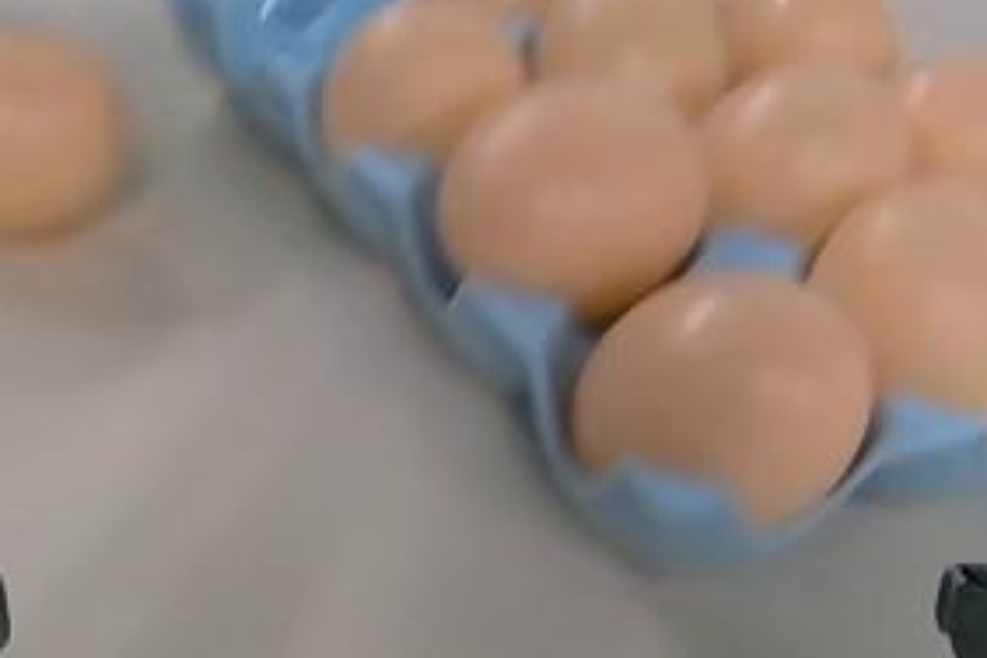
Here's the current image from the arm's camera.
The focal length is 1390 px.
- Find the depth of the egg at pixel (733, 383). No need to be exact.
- 19 cm
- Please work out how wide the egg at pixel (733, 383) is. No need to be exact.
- 4 cm
